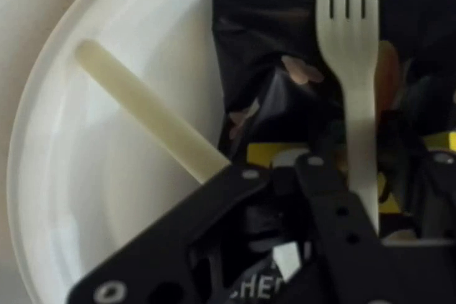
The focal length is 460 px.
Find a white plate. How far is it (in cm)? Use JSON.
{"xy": [76, 160], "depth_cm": 17.0}
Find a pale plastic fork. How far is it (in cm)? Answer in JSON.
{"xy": [348, 41], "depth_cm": 15.6}
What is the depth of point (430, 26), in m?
0.15
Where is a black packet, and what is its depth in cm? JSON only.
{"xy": [274, 30], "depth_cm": 15.9}
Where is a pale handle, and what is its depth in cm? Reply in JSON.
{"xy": [138, 98], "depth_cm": 14.9}
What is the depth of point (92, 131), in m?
0.17
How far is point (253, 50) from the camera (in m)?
0.16
